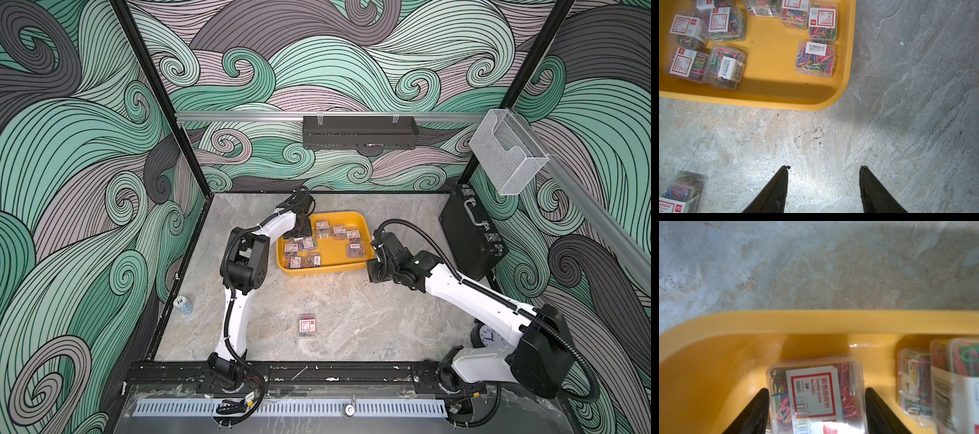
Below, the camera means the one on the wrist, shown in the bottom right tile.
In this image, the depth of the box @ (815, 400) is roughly 3.6 inches.
